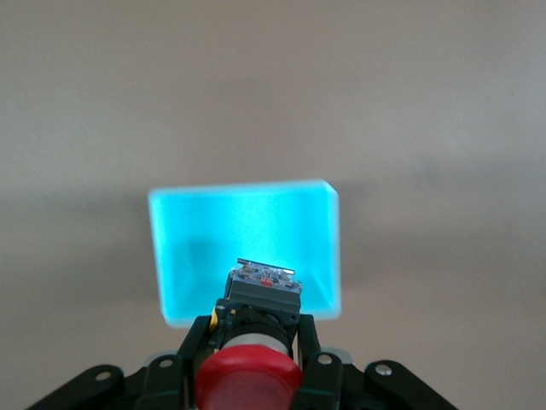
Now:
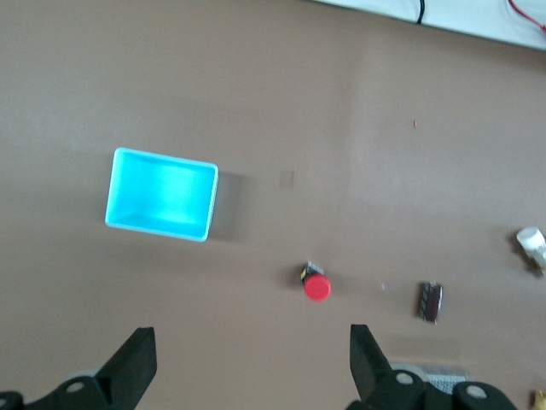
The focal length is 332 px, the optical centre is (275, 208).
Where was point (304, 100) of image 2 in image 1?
[432, 34]
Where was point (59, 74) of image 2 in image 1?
[25, 88]
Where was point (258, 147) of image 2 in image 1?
[372, 131]
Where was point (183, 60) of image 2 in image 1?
[219, 13]
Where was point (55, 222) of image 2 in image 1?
[83, 320]
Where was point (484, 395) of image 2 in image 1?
on the gripper
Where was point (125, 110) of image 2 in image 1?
[145, 122]
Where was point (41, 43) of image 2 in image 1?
out of view
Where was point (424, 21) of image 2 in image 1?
out of view
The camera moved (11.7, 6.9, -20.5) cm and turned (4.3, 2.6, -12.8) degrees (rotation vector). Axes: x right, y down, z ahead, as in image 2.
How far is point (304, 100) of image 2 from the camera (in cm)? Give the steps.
Same point in image 1: (432, 34)
Lens distortion: small
Without the rotation = (432, 34) rotated by (-4.3, -2.6, 12.8) degrees = (439, 103)
Parallax in x = 439 - 304 = 135 px
Pixels from centre = 439 - 275 = 164 px
Depth = (focal length * move right - pixels from centre * move ahead) / parallax = (332 * 11.7 - 164 * (-20.5)) / 135 = (3884.4 - (-3362)) / 135 = 7246.4 / 135 = 53.7 cm
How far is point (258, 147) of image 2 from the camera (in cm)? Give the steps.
Same point in image 1: (372, 131)
Lens distortion: small
Without the rotation = (372, 131) rotated by (-4.3, -2.6, 12.8) degrees = (366, 179)
Parallax in x = 366 - 258 = 108 px
Pixels from centre = 366 - 275 = 91 px
Depth = (focal length * move right - pixels from centre * move ahead) / parallax = (332 * 11.7 - 91 * (-20.5)) / 108 = (3884.4 - (-1865.5)) / 108 = 5749.9 / 108 = 53.2 cm
